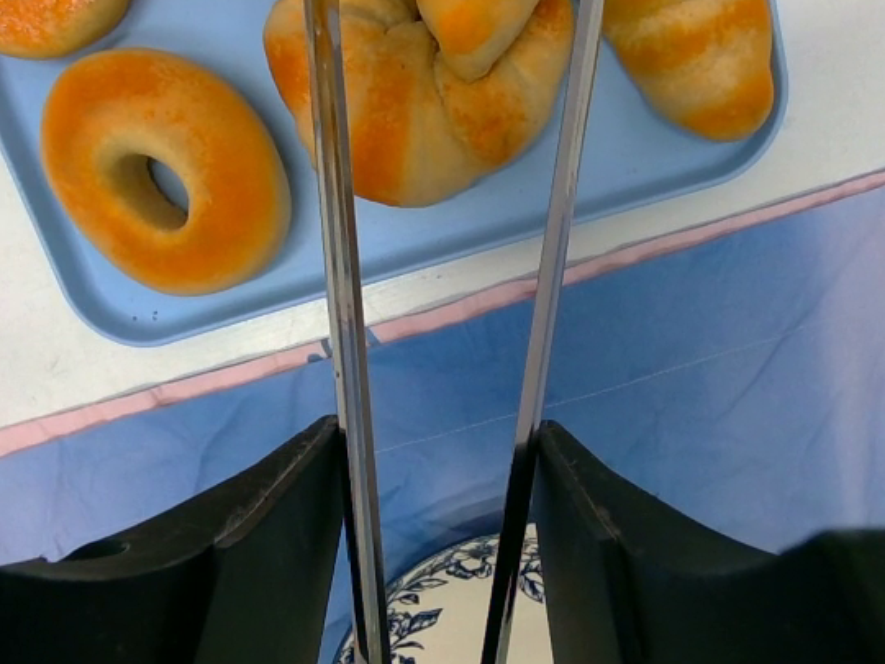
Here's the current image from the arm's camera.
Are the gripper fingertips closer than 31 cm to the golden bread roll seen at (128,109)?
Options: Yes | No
Yes
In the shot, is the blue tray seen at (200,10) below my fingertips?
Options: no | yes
no
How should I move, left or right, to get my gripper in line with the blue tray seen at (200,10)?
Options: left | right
left
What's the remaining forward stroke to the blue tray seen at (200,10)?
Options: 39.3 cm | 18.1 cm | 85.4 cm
18.1 cm
